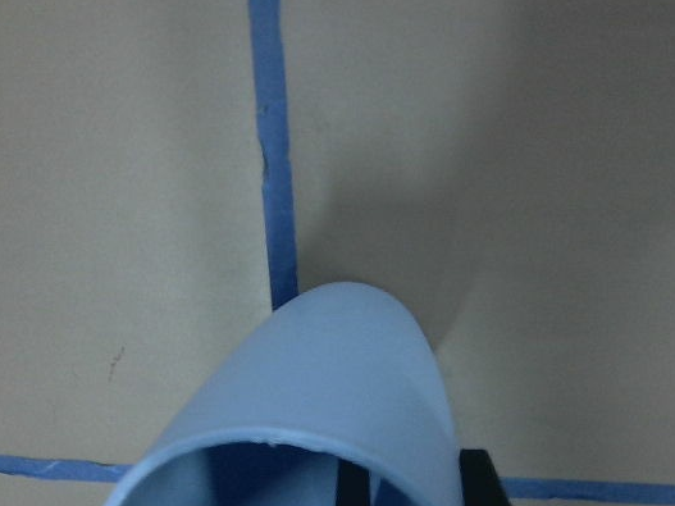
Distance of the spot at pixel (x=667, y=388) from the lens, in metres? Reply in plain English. The picture puts the spot at pixel (x=667, y=388) at a depth of 0.204 m.
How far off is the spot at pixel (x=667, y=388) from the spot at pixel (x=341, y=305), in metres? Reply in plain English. The spot at pixel (x=341, y=305) and the spot at pixel (x=667, y=388) sit about 0.126 m from each other.
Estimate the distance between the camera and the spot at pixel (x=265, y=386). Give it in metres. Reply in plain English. The depth of the spot at pixel (x=265, y=386) is 0.118 m.
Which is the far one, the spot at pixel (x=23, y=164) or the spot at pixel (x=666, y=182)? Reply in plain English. From the camera's viewpoint, the farther of the spot at pixel (x=23, y=164) and the spot at pixel (x=666, y=182) is the spot at pixel (x=23, y=164).
